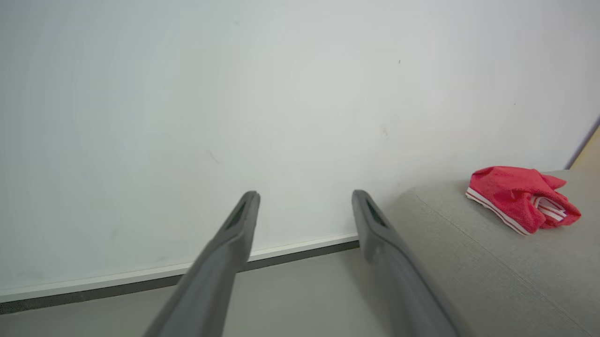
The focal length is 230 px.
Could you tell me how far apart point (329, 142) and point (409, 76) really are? Close to 25 centimeters.
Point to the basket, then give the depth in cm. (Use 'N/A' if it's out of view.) N/A
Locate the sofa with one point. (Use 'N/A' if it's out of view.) (468, 262)
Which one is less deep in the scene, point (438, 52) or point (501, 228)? Point (501, 228), it seems.
